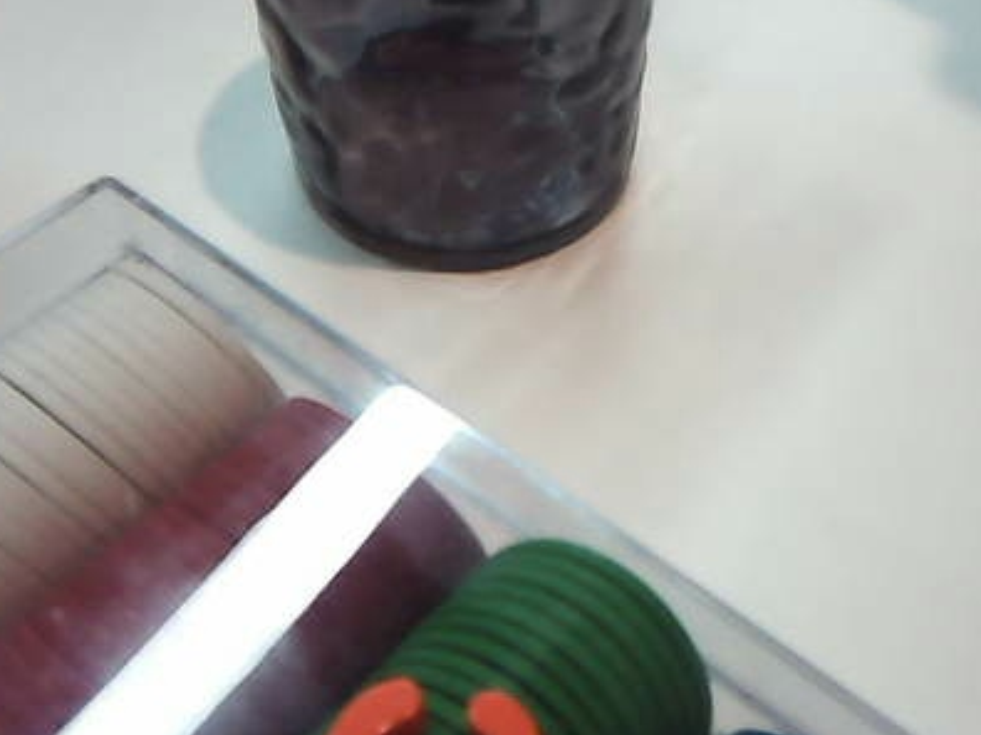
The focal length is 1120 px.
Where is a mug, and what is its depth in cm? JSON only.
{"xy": [444, 33], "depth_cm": 17.9}
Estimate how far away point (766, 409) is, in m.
0.20
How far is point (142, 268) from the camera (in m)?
0.17
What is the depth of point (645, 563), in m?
0.18
